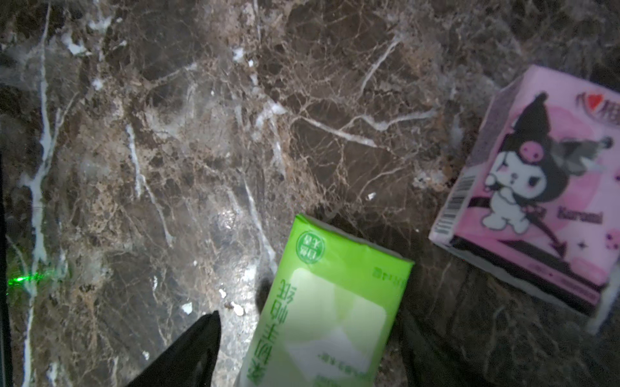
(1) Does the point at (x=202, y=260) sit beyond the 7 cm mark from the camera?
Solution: Yes.
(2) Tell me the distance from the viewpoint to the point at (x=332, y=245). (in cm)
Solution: About 8.7 cm.
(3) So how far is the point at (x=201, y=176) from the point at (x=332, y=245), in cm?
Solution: About 9.2 cm.
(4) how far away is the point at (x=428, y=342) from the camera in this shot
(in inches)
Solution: About 2.9 in.
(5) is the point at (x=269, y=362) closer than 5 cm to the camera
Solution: No.
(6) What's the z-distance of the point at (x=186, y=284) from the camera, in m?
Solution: About 0.127 m.
